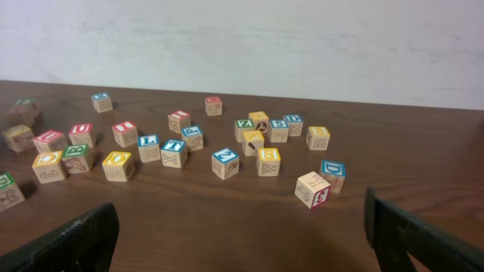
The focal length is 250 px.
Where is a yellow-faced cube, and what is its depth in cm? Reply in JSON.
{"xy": [318, 133], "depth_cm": 40.7}
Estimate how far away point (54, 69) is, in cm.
62.3
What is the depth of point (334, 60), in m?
0.56
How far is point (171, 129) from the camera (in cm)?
45.7
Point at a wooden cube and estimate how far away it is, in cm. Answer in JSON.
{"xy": [313, 187], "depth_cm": 30.3}
